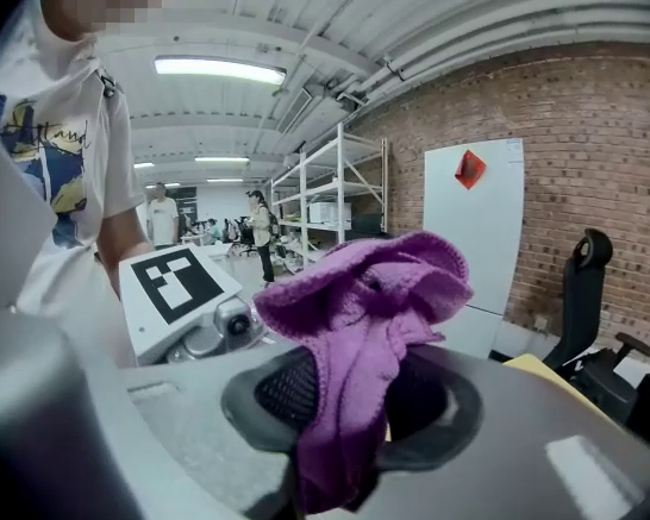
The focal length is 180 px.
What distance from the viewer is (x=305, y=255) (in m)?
2.506

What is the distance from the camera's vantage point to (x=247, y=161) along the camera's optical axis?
3892 millimetres

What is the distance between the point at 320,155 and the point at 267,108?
138.7cm

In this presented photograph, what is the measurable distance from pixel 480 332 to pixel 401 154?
5.749 feet

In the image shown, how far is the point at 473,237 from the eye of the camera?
68.6 centimetres

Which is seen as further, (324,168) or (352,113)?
(324,168)

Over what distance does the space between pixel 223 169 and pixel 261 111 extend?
3.285 meters

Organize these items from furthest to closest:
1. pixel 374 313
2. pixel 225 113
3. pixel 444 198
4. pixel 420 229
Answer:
pixel 225 113 > pixel 420 229 > pixel 444 198 > pixel 374 313

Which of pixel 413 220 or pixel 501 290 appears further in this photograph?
pixel 413 220

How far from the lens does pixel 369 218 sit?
4.302 feet

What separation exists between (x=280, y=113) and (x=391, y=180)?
224.6 centimetres

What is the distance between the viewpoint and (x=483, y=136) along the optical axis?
33.83 inches

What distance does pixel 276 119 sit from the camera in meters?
2.638

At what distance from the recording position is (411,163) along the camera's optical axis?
1.508m

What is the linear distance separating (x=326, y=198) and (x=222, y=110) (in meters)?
2.213

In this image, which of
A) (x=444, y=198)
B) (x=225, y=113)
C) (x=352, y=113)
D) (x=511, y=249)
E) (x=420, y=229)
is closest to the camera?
(x=511, y=249)

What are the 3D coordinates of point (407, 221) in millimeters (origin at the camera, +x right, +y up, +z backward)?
(846, 393, -1686)

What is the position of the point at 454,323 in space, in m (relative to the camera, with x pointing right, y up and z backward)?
(0.724, -0.372, -0.834)

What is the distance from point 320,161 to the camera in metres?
2.125

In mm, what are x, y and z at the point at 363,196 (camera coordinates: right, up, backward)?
(487, 815, -2177)

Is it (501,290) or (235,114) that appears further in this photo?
(235,114)

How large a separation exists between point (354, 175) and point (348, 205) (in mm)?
474

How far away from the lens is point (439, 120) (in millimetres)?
1132
